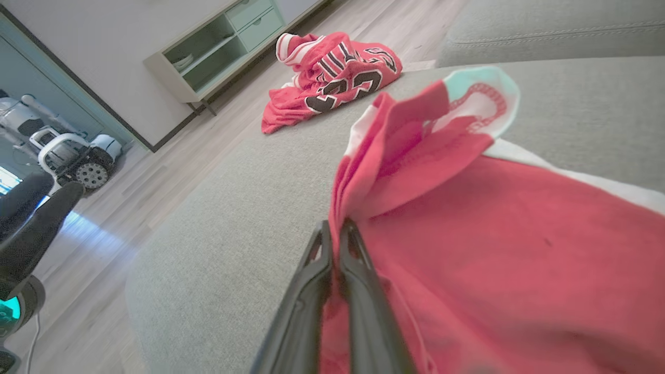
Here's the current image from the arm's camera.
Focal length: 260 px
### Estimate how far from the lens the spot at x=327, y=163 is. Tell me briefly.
In this image, the depth of the spot at x=327, y=163 is roughly 271 mm.

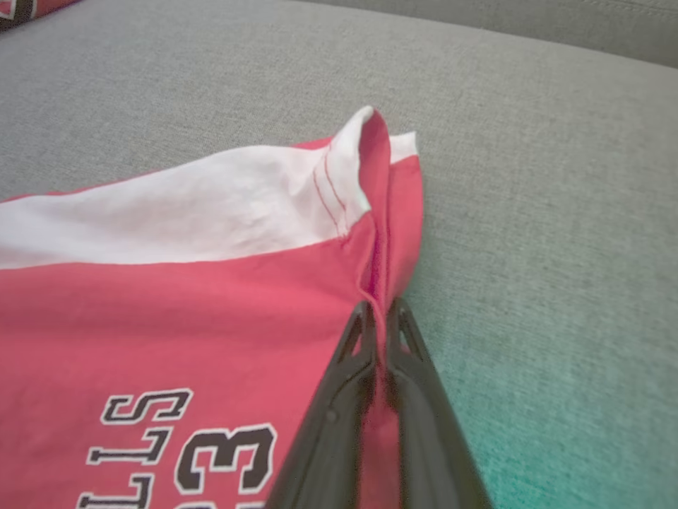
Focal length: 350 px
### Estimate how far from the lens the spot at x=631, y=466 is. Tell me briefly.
In this image, the depth of the spot at x=631, y=466 is roughly 86 mm.

